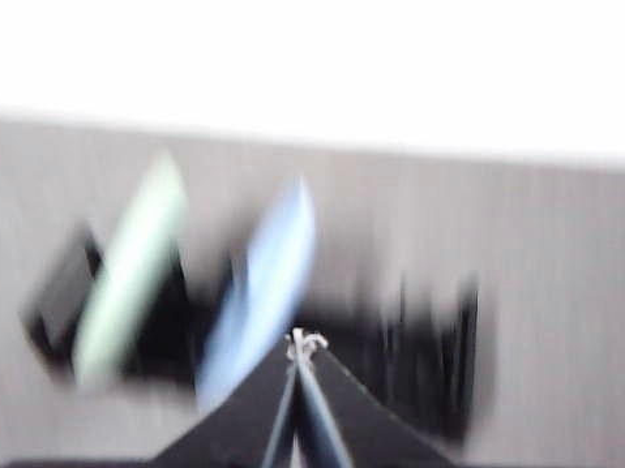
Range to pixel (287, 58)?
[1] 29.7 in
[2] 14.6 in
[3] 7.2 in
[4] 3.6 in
1

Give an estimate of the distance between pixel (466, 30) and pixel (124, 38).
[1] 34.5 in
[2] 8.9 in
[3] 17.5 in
3

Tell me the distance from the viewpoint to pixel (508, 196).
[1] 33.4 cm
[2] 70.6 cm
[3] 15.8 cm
2

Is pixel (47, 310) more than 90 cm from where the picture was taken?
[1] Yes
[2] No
2

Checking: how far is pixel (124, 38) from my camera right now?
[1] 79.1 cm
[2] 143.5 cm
1

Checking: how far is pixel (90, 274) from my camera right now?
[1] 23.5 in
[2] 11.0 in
1

